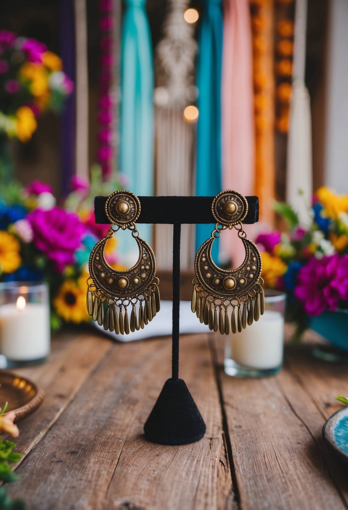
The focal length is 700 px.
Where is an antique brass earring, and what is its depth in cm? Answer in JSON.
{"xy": [125, 281], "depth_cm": 38.6}
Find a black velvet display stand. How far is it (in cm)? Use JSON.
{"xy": [176, 392], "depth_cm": 39.7}
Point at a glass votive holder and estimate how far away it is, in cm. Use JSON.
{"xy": [258, 342], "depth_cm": 50.1}
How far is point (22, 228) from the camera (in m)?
0.568
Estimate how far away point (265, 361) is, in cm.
50.7
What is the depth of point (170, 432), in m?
0.395
